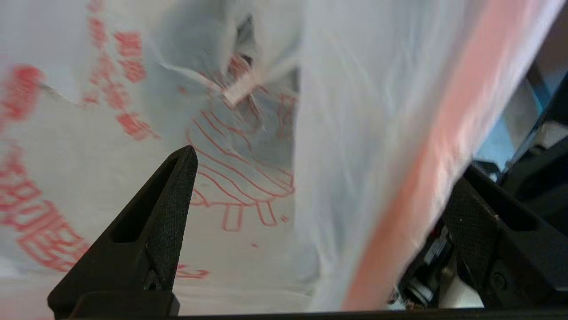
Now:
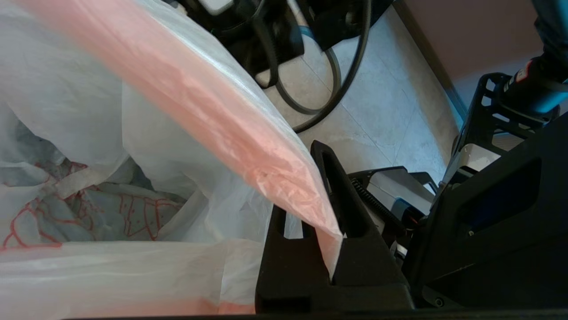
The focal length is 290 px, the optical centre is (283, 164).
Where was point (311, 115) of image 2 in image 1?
hidden
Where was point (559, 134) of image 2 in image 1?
out of view
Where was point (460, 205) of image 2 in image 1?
[526, 177]
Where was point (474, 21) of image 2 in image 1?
out of view
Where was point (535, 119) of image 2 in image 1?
out of view
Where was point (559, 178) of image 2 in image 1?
out of view
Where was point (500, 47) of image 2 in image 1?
out of view
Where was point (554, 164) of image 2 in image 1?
out of view
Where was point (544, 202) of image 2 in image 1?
out of view
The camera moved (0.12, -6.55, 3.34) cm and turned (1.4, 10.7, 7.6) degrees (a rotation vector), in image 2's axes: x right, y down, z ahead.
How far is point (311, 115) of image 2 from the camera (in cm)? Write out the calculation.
Same point in image 1: hidden, so can't triangulate
Depth by eye ≈ 83.9 cm
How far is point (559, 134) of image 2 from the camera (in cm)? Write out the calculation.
Same point in image 1: out of view, so can't triangulate
Depth by eye ≈ 26.0 cm
